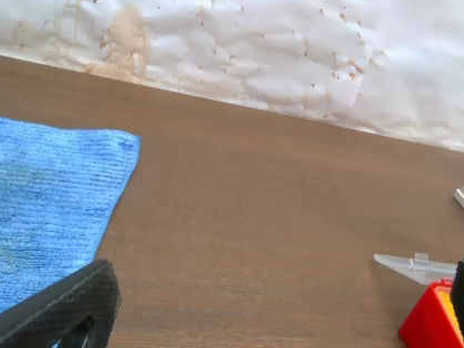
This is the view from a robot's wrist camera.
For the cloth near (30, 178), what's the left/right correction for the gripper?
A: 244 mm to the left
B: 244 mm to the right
A

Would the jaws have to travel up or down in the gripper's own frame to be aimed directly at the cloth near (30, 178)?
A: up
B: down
B

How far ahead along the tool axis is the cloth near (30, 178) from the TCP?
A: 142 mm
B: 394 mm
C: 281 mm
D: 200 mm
D

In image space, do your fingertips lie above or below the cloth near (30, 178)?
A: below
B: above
A

